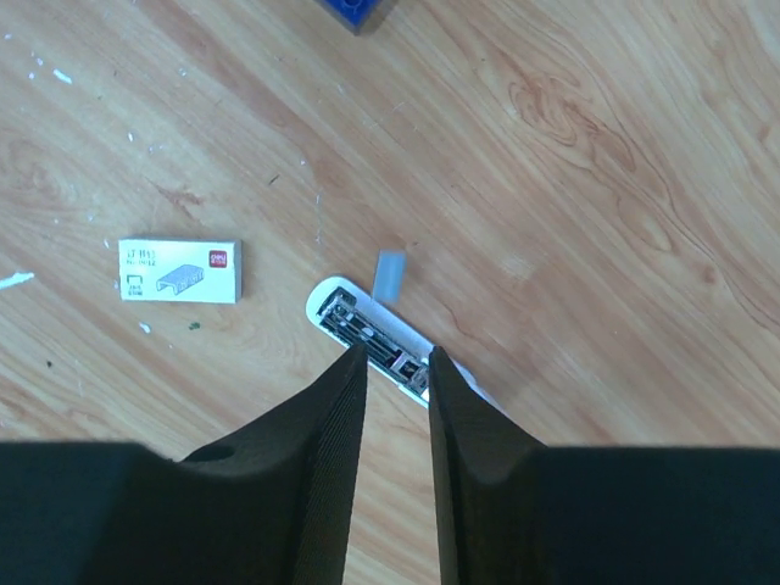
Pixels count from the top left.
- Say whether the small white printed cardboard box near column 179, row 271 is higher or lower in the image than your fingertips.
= higher
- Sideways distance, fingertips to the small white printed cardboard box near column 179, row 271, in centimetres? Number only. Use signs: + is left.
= 10.9
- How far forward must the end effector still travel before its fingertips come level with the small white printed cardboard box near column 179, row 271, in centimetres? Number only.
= 8.8
